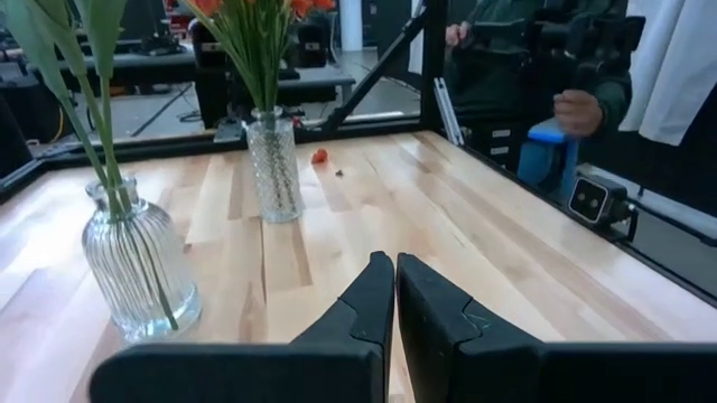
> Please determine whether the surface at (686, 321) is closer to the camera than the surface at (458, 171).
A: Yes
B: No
A: Yes
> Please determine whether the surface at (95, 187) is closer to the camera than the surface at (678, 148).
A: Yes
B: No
A: Yes
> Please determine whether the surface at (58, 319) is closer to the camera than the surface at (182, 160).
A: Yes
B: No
A: Yes
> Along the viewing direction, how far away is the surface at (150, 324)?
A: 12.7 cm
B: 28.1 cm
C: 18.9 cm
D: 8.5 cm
B: 28.1 cm
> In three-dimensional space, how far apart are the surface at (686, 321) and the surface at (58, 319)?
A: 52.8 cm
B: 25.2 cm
A: 52.8 cm
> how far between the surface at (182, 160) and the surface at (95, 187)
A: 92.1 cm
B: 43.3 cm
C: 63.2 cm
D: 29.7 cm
B: 43.3 cm
